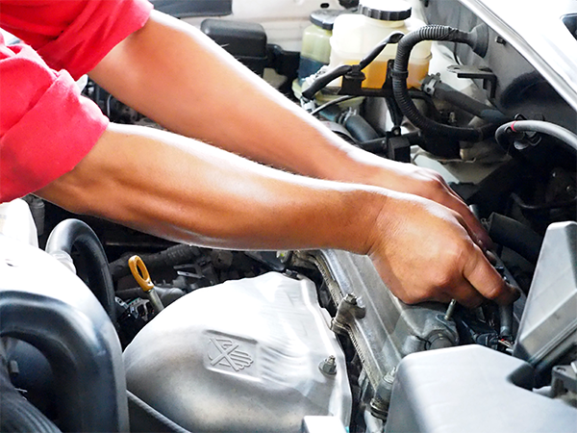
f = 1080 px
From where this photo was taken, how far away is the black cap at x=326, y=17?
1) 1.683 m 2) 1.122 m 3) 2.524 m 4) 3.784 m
1
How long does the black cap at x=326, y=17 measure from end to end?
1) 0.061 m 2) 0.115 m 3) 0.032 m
1
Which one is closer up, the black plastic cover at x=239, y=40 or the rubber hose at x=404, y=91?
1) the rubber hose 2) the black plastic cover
1
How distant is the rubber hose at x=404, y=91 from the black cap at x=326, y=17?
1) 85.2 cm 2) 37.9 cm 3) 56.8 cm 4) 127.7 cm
2
